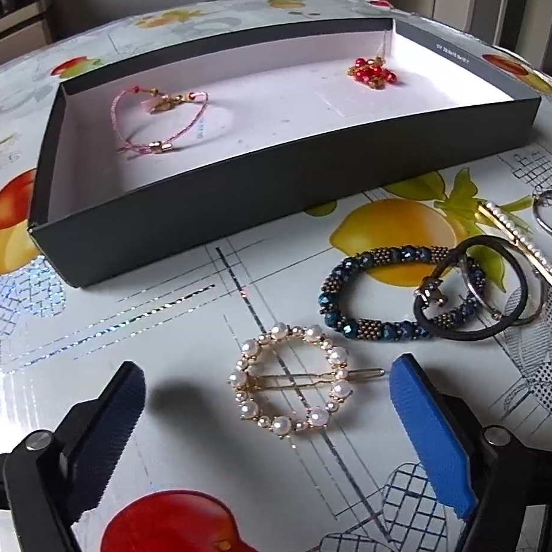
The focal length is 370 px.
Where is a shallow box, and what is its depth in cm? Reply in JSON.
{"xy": [112, 220], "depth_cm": 12.8}
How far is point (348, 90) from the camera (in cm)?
24.3
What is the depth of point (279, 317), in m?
0.137
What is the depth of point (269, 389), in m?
0.120
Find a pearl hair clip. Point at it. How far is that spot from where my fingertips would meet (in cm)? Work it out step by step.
Where the fingertips would meet: pixel (268, 364), depth ≈ 13.1 cm
Pearl hair clip: pixel (244, 383), depth ≈ 11.7 cm
Forward = object depth − fingertip depth = 11.7 − 13.1 = -1.4 cm
Right of the fingertips ≈ -0.8 cm
Down from the fingertips ≈ 0.3 cm
Total distance = √(forward² + right² + down²) = √((-1.4)² + (-0.8)² + 0.3²) = 1.6 cm
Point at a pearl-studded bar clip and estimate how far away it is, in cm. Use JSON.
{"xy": [485, 209], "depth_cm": 16.5}
